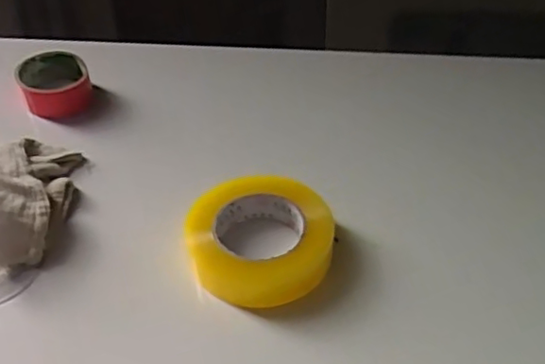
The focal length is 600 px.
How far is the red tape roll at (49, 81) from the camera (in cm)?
70.3
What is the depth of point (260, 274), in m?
0.507
